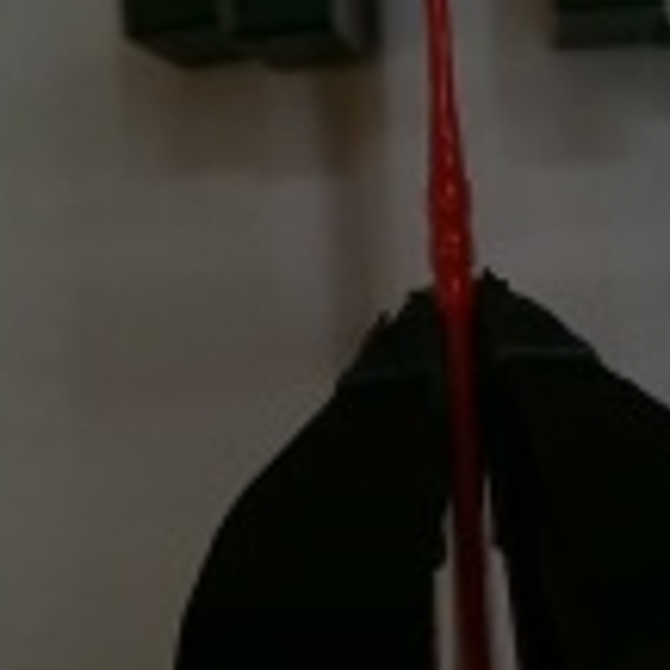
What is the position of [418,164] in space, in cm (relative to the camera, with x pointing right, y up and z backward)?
(1.9, 2.8, -21.2)

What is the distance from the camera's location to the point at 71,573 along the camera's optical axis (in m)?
0.233

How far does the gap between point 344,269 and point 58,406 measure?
7.1 cm

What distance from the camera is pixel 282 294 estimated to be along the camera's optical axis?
0.220 m

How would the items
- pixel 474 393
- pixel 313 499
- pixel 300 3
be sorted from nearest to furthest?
pixel 313 499, pixel 474 393, pixel 300 3

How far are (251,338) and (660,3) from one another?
104 mm

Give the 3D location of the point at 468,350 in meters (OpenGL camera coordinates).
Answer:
(0.016, -0.001, -0.118)

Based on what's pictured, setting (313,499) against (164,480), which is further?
(164,480)

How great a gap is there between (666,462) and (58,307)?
171 millimetres

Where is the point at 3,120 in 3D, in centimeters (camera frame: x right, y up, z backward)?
(-7.7, 3.8, -22.9)

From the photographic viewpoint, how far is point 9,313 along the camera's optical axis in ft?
0.761

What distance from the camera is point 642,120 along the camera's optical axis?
7.98 inches

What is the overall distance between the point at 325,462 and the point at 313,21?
9.9cm

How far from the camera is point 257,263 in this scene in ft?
0.722

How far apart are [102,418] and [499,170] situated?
3.93 inches

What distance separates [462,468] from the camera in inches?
4.48

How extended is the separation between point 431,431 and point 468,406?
1.9cm

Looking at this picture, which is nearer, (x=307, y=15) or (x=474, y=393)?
(x=474, y=393)

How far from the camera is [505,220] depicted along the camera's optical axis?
20.9 centimetres

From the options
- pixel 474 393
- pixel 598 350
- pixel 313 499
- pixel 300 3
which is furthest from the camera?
pixel 598 350

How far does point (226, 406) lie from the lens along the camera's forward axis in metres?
0.223

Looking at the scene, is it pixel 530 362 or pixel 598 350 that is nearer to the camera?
pixel 530 362

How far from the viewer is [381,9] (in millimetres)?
212
